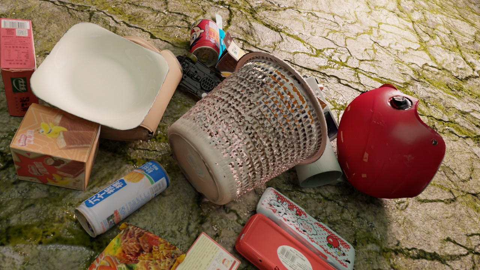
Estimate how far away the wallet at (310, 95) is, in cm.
73.1
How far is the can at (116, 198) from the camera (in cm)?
51.8
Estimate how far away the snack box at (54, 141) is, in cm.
50.1
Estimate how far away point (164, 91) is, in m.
0.56
